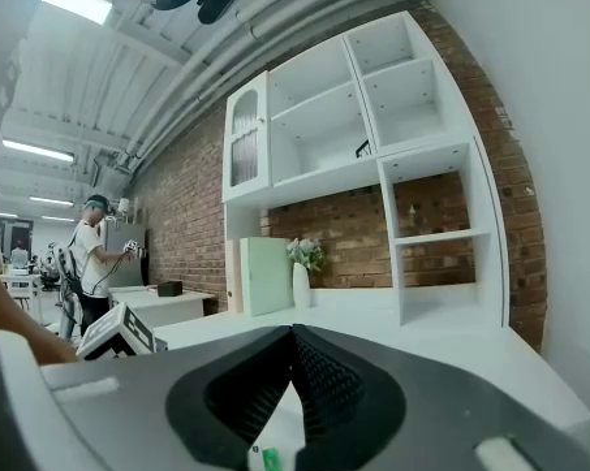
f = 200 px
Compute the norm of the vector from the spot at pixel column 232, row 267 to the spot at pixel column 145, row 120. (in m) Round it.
2.22 metres.
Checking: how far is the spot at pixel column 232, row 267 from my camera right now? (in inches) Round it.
33 inches.
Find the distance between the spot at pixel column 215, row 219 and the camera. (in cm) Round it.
147 centimetres.
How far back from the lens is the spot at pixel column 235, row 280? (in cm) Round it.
82 centimetres.
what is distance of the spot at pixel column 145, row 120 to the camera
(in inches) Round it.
68 inches.
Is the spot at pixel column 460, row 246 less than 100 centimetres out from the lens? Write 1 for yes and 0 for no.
1
